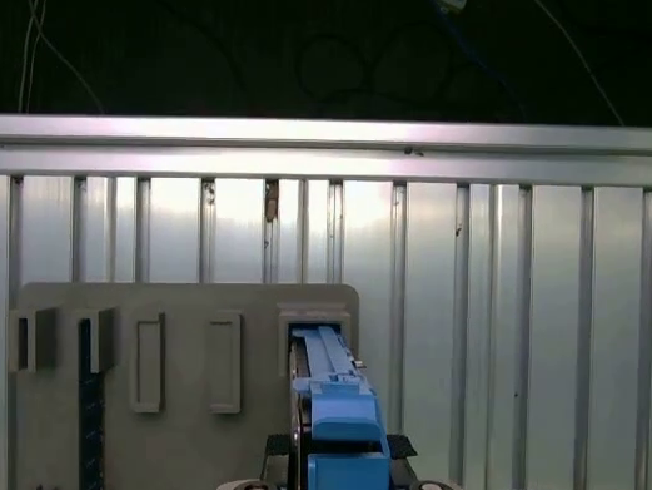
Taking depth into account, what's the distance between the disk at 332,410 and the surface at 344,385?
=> 15 millimetres.
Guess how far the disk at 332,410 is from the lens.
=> 130 millimetres.
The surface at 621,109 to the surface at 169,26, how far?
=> 1033 millimetres.
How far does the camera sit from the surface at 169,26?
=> 1114 millimetres.
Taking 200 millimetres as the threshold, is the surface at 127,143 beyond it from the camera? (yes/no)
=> Yes.
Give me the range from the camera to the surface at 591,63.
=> 1152 millimetres.
